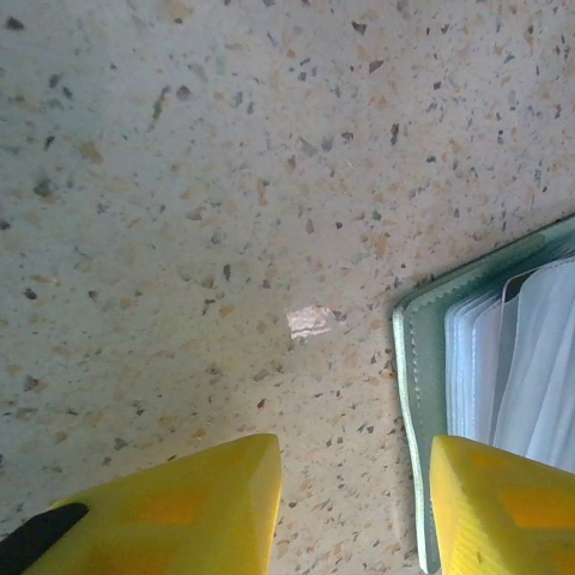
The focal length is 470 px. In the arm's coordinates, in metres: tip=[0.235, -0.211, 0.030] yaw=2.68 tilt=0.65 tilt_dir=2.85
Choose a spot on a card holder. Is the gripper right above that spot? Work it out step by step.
Card holder: pixel (406, 359)
Going straight down, the gripper lands at: (301, 407)
Error right in the image ≈ 0.028 m
Error up in the image ≈ 0.006 m
Image right, in the arm's axes = (cos(yaw), sin(yaw)) = (cos(2.68), sin(2.68)) = (-0.895, 0.445)
Image up, in the arm's axes = (-sin(yaw), cos(yaw)) = (-0.445, -0.895)
Move = error right × image right + error up × image up = 0.028 × (-0.895, 0.445) + 0.006 × (-0.445, -0.895) = (-0.028, 0.007) m
New position = tip + move = (0.235, -0.211) + (-0.028, 0.007) = (0.207, -0.204) m
Length of the move = √((-0.028)² + 0.007²) = 0.029 m
Lined up (within 0.02 m)? 0.029 ≥ 0.02, so no
